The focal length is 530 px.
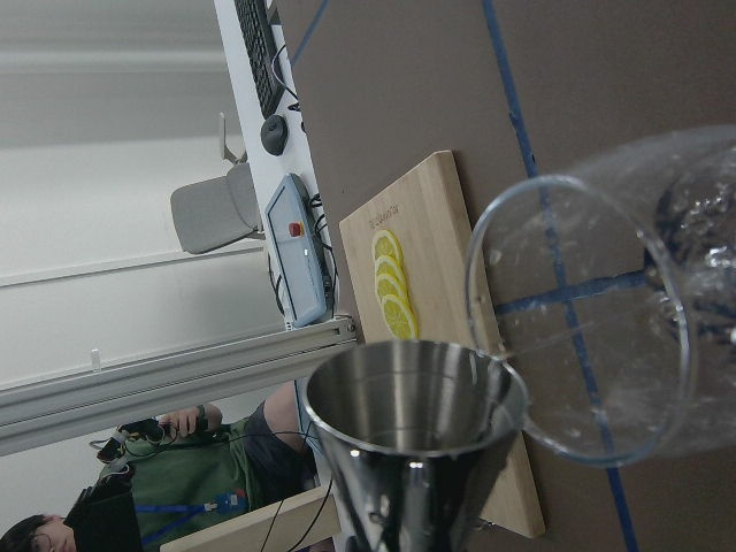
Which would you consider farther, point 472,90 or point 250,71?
point 250,71

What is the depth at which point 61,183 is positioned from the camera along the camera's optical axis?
2.432 metres

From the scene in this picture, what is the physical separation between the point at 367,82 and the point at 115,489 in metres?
1.018

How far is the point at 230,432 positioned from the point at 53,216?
1422mm

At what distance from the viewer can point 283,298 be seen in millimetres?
1318

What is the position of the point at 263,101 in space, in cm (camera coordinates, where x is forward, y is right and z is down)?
(119.9, -23.5, -39.8)

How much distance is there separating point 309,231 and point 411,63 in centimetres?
57.6

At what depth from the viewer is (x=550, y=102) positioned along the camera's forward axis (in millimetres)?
357

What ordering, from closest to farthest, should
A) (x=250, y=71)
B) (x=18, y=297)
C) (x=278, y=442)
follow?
(x=250, y=71), (x=278, y=442), (x=18, y=297)

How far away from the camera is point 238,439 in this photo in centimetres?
163.2

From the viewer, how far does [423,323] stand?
52.5 cm

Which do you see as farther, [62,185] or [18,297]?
[62,185]

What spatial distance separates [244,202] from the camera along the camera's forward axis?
2.138 metres

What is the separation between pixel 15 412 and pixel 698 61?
0.646m

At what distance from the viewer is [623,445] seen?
0.193 meters

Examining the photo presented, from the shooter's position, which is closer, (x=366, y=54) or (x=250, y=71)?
(x=366, y=54)

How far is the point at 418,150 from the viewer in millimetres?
510

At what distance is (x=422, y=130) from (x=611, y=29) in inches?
8.31

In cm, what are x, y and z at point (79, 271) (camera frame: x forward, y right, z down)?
(237.9, -128.6, -3.2)

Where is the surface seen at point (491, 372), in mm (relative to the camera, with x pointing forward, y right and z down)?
(207, 48, 36)

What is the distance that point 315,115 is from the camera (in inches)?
28.40

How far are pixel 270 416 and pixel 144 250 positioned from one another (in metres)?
1.386

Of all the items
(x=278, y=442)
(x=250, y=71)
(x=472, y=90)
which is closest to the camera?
(x=472, y=90)
